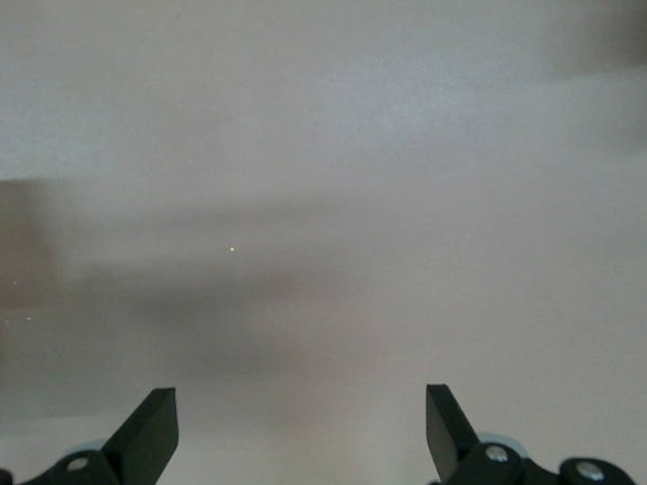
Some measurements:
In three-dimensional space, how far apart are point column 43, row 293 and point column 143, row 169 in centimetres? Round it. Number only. 24
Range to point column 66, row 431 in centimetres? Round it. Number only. 64
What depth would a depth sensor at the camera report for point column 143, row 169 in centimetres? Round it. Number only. 55
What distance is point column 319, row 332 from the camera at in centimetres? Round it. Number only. 58
